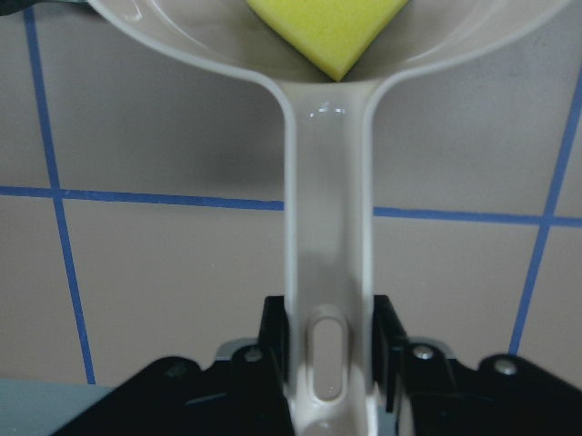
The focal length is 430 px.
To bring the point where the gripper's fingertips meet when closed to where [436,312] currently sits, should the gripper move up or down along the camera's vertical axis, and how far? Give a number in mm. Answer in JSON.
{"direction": "down", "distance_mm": 59}

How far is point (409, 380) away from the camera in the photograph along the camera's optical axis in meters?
0.10

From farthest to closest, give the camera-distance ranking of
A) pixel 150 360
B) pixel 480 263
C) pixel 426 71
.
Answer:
pixel 150 360, pixel 480 263, pixel 426 71

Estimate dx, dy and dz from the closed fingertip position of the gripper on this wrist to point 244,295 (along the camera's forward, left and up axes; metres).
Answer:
(0.288, 0.068, -0.044)

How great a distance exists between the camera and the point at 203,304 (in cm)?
45.5

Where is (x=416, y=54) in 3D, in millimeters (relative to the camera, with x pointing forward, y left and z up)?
(190, -53, 73)

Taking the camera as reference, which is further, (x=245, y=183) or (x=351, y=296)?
(x=245, y=183)

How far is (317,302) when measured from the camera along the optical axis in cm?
14.4

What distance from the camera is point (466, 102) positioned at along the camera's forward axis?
36.7 cm

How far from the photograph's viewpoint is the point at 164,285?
0.45m

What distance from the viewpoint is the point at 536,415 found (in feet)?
0.31

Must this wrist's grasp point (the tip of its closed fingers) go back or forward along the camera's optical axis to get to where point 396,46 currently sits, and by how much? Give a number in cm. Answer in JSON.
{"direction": "forward", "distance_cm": 3.1}

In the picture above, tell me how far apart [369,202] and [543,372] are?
6.7 cm

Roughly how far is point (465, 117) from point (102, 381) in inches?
19.33

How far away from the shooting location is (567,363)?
0.45 metres

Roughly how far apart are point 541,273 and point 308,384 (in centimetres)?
36.3

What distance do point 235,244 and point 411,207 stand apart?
6.92 inches

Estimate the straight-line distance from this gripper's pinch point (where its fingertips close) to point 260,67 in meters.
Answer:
0.11

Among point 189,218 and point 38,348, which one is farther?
point 38,348

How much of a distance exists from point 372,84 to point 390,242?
285 millimetres

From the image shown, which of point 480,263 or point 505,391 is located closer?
point 505,391

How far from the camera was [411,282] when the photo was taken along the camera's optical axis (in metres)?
0.43

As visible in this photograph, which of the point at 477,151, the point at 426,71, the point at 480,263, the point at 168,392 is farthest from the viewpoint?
the point at 480,263

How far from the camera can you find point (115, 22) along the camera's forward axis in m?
0.15

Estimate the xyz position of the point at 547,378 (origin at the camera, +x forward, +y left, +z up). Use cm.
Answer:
(10.0, -5.9, -3.8)

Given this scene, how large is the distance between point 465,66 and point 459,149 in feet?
0.23

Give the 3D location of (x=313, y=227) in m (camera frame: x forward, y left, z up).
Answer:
(0.144, -0.005, -0.003)
